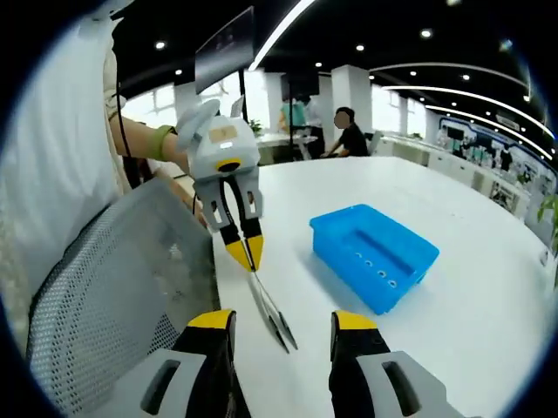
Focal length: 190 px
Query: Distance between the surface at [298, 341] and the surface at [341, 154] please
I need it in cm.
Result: 222.1 centimeters
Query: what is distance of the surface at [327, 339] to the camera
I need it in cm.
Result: 16.5 centimeters
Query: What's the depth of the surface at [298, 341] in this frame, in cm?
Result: 16.7 centimeters
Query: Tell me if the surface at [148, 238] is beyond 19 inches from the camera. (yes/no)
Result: no
